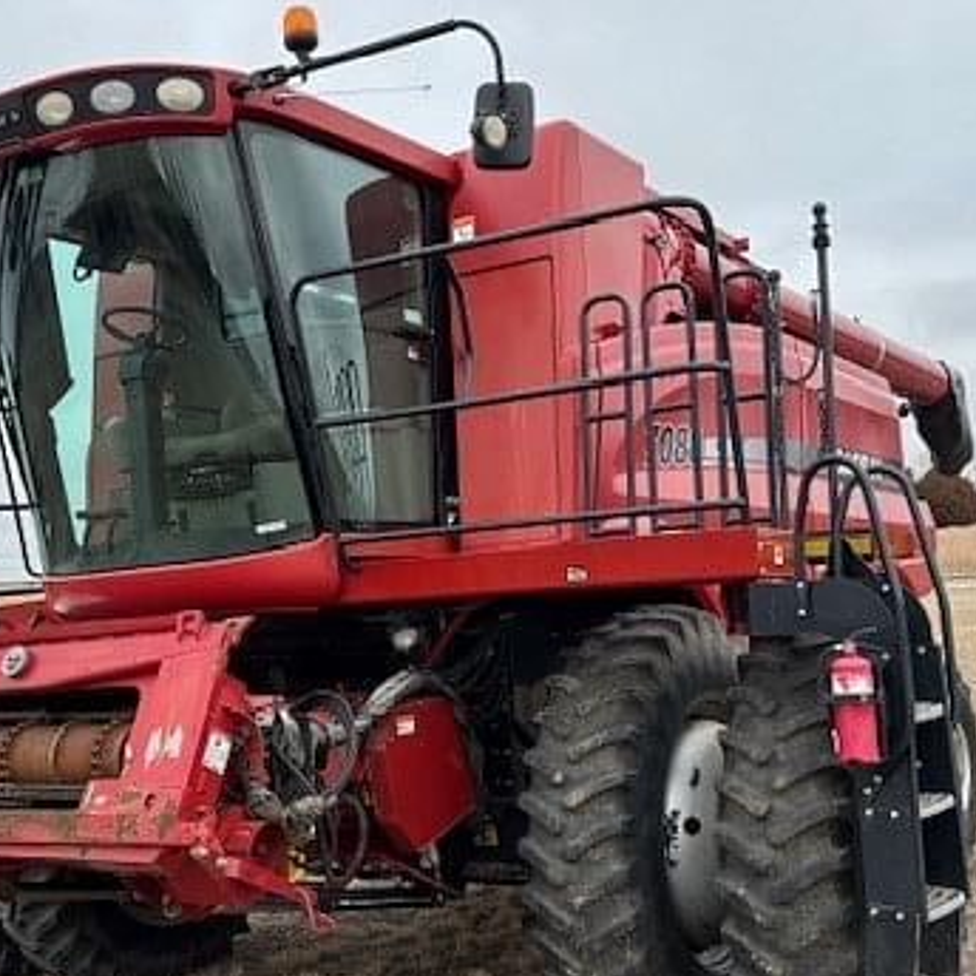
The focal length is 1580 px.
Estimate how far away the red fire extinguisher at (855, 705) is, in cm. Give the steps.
Endpoints: (850, 643), (860, 767)
Actual size ≈ 33.9 cm
Size in the image = √((860 - 850)² + (767 - 643)²) = 124 px
Distance from the camera = focal length × actual size / size in the image = 1580 × 33.9 / 124 = 432.0 cm
